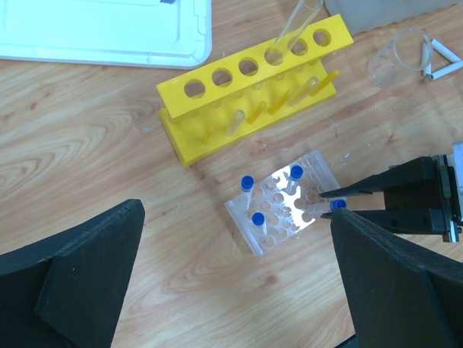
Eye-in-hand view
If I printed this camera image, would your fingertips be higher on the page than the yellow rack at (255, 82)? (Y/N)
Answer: N
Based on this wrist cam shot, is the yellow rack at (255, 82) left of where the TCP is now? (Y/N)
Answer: N
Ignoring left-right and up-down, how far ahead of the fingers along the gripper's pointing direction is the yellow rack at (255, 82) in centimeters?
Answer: 21
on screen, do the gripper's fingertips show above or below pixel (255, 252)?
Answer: above
